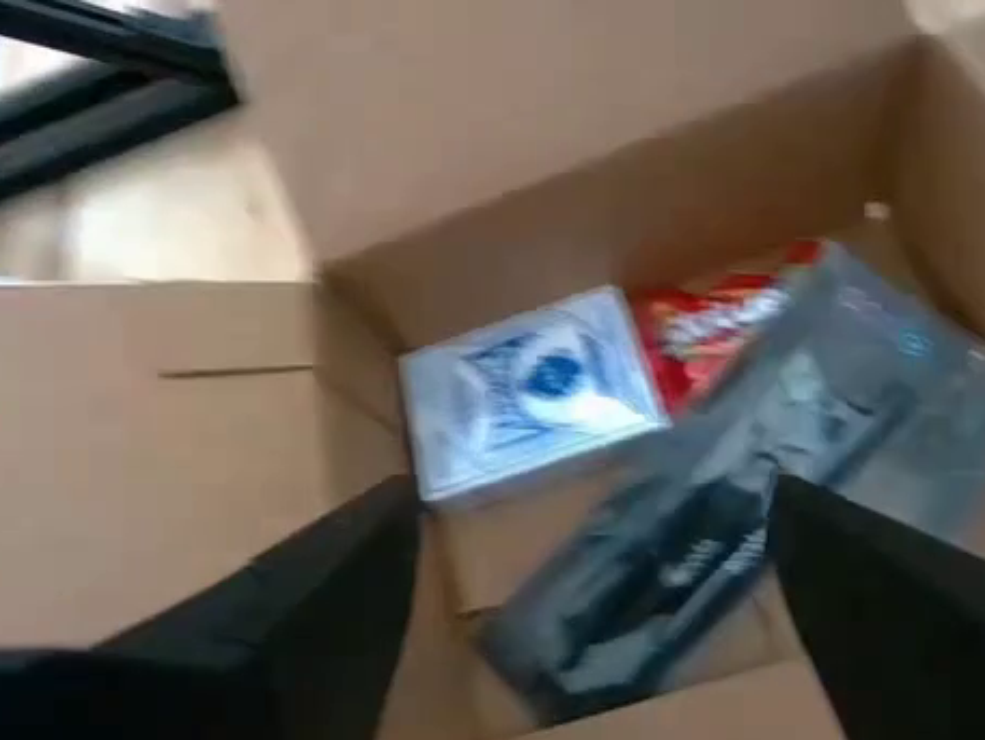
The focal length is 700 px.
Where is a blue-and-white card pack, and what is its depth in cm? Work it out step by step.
Location: (529, 391)
Opposite edges: (412, 435), (640, 355)
Span in pixels = √((640 - 412)² + (435 - 355)²) = 242 px
Physical span ≈ 9.4 cm
Distance from the camera = focal length · physical span / span in pixels = 700 · 9.4 / 242 = 27.2 cm
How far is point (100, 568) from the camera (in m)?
0.186
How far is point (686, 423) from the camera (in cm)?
25.9
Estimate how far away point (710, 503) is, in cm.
24.8
